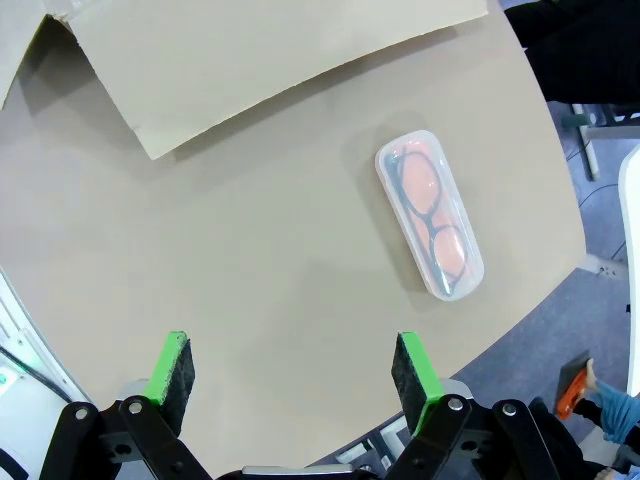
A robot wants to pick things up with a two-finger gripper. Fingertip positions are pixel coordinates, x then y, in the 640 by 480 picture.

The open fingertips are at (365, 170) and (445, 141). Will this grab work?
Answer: No

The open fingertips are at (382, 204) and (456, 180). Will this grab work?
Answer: Yes

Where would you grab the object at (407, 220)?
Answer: [[405, 257], [465, 203]]

